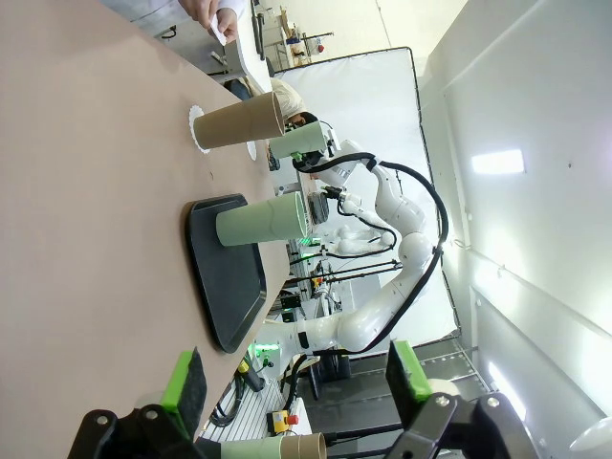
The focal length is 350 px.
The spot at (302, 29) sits 473.8cm from the camera.
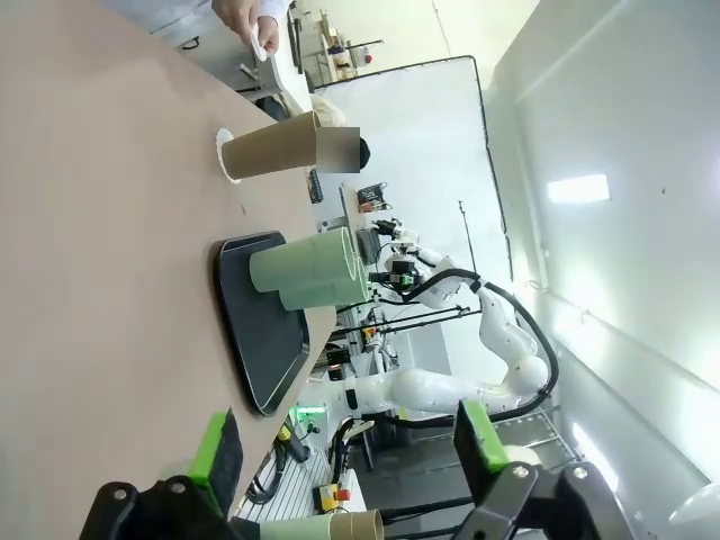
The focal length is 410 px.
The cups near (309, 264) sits 60.8cm from the camera.
